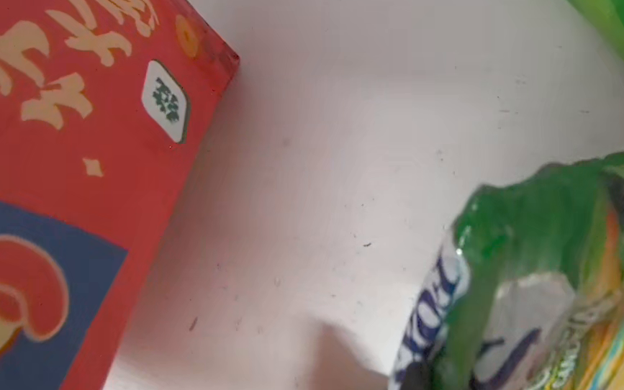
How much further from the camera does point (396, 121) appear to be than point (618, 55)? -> approx. 2.2 in
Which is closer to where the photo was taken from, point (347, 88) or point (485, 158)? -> point (485, 158)
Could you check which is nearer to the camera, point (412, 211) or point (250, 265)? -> point (412, 211)
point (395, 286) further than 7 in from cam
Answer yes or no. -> yes
